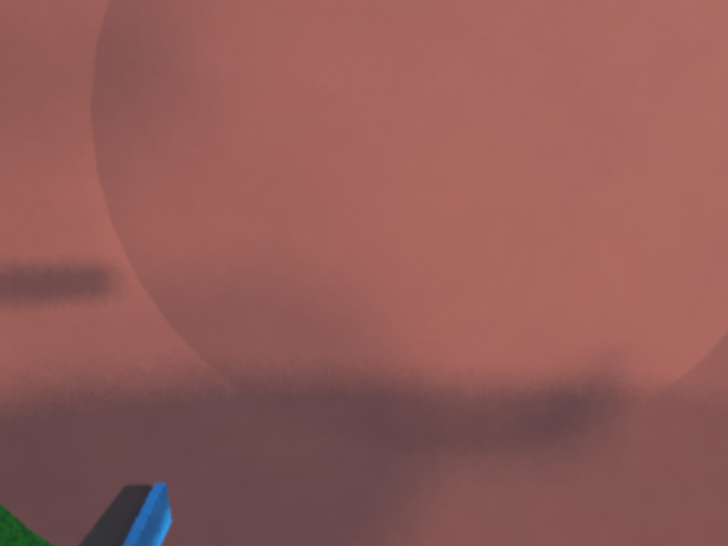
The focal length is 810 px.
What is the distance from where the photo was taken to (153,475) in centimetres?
20.0

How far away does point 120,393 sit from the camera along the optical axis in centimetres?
19.4

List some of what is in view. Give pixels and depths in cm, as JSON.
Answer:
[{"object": "plate", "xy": [460, 169], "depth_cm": 16.8}]

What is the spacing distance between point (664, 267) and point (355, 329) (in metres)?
0.071

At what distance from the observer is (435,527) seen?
202 mm

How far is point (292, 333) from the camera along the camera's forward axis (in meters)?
0.189

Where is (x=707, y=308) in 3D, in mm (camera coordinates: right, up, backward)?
(77, -8, -175)

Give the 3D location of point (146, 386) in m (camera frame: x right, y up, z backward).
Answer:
(-0.049, -0.026, -0.194)

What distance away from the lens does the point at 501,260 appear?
0.576 feet

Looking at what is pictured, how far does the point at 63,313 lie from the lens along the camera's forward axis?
0.187 m

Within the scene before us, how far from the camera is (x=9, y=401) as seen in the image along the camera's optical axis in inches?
7.54

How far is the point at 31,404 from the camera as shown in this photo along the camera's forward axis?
19.2cm
